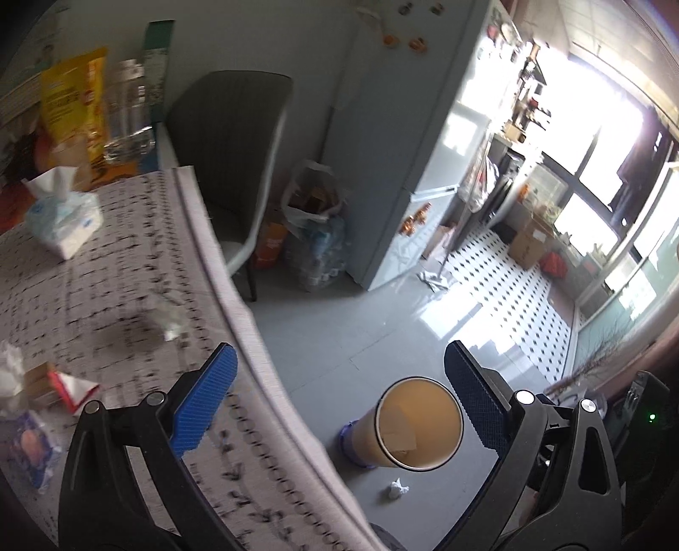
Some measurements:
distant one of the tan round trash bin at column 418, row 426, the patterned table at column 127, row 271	tan round trash bin
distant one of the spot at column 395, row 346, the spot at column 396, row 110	spot at column 395, row 346
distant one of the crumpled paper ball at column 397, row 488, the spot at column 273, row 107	crumpled paper ball at column 397, row 488
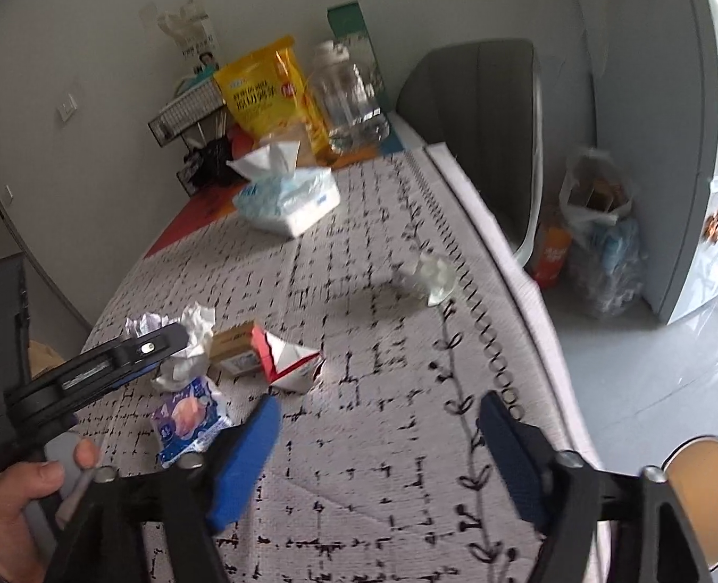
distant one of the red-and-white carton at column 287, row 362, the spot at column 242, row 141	spot at column 242, row 141
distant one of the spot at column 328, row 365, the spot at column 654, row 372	spot at column 654, row 372
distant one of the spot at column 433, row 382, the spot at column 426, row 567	spot at column 433, row 382
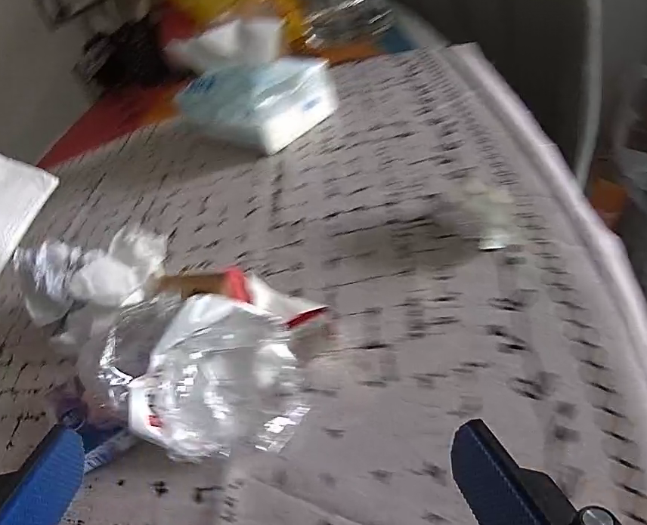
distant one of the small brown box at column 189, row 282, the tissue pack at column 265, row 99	tissue pack
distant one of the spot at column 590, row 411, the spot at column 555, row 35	spot at column 555, row 35
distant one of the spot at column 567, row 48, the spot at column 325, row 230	spot at column 567, row 48
